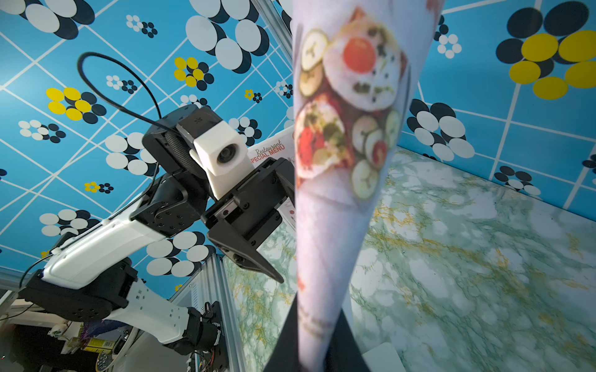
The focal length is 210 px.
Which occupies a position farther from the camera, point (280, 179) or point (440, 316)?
point (440, 316)

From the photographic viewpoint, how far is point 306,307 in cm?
6.3

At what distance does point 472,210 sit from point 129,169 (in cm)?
91.4

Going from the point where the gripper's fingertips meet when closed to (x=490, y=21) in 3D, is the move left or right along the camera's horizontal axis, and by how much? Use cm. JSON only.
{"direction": "right", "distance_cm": 22.5}

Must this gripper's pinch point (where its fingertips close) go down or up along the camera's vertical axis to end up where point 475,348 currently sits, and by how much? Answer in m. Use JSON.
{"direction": "down", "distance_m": 0.199}

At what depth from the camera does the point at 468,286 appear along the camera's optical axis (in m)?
0.378

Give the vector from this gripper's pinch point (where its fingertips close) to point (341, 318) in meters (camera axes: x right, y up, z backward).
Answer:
(0.011, 0.005, 0.020)

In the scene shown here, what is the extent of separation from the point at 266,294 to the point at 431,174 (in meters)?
0.553

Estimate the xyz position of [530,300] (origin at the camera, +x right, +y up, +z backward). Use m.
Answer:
(0.350, -0.177, -0.330)

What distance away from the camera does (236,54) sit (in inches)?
25.12

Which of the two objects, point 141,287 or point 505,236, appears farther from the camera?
point 141,287

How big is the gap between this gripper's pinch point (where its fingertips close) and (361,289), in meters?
0.431

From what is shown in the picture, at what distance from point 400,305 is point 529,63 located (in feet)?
1.353

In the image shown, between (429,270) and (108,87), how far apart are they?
865mm

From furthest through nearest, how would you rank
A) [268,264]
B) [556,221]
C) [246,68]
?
[246,68], [556,221], [268,264]

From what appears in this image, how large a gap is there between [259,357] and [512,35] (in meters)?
0.742

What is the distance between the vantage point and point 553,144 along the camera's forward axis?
30.4cm

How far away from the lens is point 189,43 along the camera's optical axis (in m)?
0.575

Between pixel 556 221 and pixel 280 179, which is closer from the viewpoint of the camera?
pixel 280 179

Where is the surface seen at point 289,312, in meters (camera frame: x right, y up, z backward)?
(-0.007, -0.045, -0.077)

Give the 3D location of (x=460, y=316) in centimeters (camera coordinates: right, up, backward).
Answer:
(26.2, -21.9, -36.3)

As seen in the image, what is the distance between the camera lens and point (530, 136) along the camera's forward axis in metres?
0.324

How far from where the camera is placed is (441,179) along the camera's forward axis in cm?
51.2

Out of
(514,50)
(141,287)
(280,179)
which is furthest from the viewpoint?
(141,287)

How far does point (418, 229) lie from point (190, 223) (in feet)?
1.503

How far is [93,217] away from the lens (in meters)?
0.636

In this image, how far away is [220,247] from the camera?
0.209 metres
